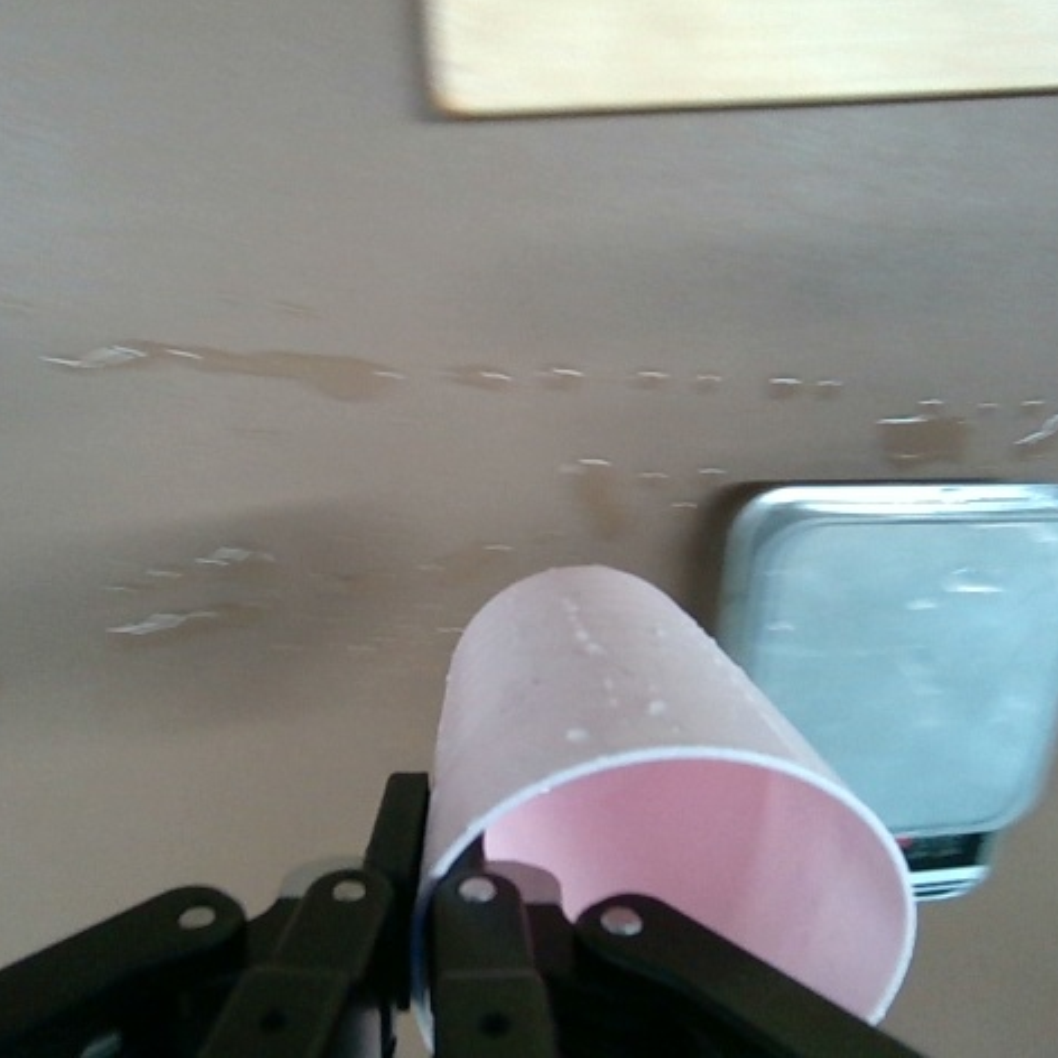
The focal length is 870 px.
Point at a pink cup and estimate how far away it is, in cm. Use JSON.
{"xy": [613, 756], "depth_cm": 11.6}
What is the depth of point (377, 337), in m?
0.304
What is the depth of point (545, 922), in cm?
11.9
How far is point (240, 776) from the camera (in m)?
0.355
